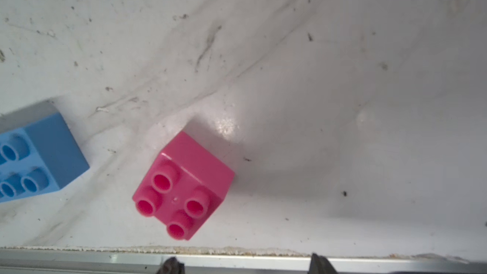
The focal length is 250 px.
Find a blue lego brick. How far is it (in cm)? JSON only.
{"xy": [29, 161], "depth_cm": 11.6}
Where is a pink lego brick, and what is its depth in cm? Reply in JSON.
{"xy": [184, 187], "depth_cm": 10.2}
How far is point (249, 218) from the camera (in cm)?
12.5
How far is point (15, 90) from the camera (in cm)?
12.7
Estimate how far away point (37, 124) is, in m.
0.115
